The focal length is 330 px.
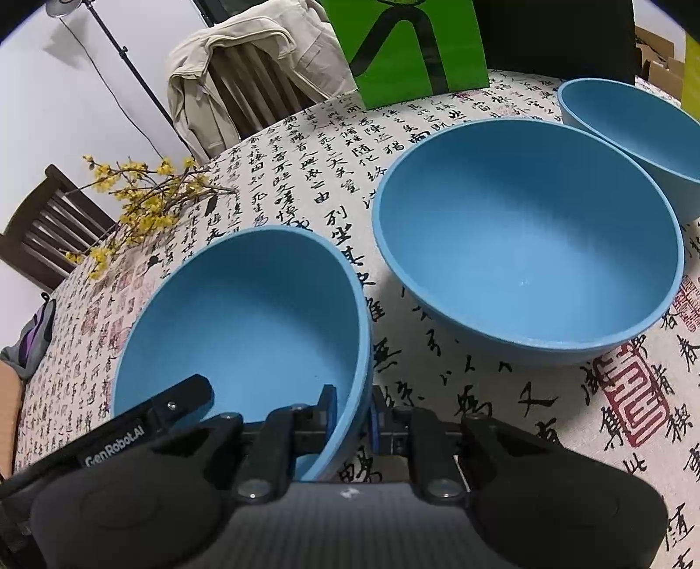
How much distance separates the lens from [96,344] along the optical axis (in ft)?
1.042

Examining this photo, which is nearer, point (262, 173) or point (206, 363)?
point (206, 363)

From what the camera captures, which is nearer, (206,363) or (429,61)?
(206,363)

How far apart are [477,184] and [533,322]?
0.297 ft

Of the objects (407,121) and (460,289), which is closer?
(460,289)

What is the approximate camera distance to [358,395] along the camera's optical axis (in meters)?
0.101

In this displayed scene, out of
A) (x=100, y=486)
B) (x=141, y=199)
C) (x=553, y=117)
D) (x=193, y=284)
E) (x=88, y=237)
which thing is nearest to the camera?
(x=100, y=486)

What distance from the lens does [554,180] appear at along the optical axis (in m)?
0.159

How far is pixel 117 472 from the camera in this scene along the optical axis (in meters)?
0.050

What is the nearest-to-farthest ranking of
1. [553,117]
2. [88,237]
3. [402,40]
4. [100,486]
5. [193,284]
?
[100,486], [193,284], [553,117], [402,40], [88,237]

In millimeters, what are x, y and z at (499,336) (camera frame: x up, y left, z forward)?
(-6, -46, 94)

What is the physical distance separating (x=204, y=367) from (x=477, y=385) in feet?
0.510

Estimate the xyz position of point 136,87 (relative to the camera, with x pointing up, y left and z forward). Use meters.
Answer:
(1.070, 1.005, 0.980)

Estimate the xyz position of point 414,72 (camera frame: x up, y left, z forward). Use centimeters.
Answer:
(30.6, -7.9, 31.8)

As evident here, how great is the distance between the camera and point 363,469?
15.7 centimetres

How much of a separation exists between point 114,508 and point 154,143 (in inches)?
69.92

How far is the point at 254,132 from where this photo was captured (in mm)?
962

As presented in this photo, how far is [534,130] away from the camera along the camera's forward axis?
0.148 meters

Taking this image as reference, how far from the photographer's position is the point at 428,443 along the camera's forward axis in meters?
0.074

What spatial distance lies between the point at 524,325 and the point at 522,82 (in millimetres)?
384

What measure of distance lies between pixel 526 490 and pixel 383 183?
0.144 m

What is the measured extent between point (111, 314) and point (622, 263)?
19.78 inches

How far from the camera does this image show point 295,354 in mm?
179
